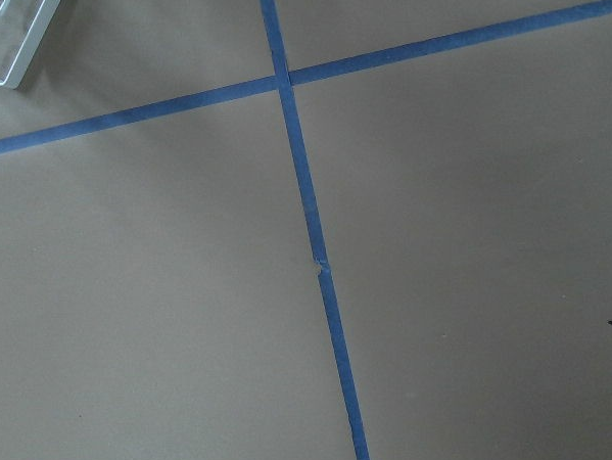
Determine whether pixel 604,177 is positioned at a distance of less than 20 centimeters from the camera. Nope
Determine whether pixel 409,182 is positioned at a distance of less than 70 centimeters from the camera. Yep
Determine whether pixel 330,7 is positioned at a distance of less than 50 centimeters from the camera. Yep
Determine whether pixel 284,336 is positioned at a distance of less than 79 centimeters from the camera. Yep
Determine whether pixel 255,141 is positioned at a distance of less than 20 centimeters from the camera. Nope
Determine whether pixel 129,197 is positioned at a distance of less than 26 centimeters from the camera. Nope
